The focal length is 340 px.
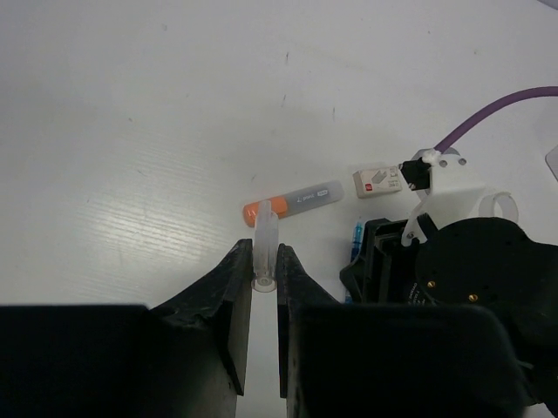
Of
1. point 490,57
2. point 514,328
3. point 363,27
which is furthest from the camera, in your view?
point 490,57

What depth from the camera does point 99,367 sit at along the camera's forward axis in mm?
30

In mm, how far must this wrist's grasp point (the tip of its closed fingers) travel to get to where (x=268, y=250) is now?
9

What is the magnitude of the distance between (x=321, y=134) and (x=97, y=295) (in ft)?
0.964

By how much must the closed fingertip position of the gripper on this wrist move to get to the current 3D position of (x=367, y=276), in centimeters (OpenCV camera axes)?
(8.5, 4.1, 15.4)

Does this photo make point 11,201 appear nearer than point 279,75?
Yes

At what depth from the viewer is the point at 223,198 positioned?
36.5 centimetres

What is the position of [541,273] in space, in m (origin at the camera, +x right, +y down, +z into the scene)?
(0.118, 0.027, 0.152)

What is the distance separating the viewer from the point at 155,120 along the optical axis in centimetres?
35.8

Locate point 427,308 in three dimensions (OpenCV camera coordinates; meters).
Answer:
(0.015, 0.010, 0.034)

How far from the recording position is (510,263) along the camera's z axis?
0.530 ft

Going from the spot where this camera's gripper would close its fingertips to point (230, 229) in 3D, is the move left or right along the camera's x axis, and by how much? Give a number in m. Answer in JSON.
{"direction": "left", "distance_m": 0.045}

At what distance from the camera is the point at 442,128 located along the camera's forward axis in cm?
46.1

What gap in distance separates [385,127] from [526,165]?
0.235 meters

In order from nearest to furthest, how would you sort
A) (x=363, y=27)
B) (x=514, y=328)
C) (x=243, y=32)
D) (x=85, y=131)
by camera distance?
(x=514, y=328) → (x=85, y=131) → (x=243, y=32) → (x=363, y=27)

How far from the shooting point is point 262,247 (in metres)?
0.141

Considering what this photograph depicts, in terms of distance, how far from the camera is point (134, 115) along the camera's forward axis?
352 millimetres

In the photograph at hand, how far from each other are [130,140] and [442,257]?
306mm

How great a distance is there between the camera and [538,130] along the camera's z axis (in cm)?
51.2

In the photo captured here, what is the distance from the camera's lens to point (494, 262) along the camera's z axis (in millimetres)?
166

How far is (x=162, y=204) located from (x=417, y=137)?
0.328m

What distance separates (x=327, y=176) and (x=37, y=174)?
0.296m

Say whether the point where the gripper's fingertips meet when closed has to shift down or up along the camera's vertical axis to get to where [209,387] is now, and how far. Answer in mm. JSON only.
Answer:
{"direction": "down", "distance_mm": 17}

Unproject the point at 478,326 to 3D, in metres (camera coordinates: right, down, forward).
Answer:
(0.019, 0.011, 0.032)

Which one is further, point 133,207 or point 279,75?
point 279,75

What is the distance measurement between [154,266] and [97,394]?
1.072 ft
